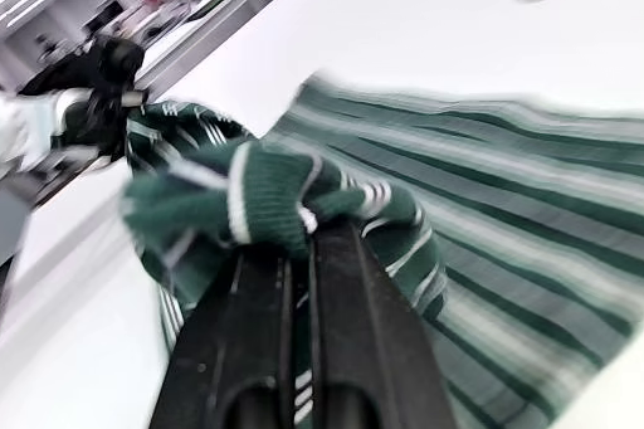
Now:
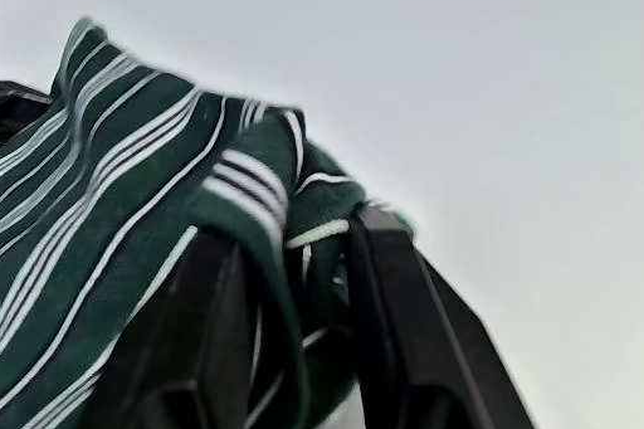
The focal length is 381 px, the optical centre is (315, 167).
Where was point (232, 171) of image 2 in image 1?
moved
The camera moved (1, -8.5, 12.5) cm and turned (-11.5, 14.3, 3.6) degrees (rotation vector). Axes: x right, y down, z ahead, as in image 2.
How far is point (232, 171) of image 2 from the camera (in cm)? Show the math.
Same point in image 1: it moved, so can't triangulate
Depth by eye ≈ 8.4 cm
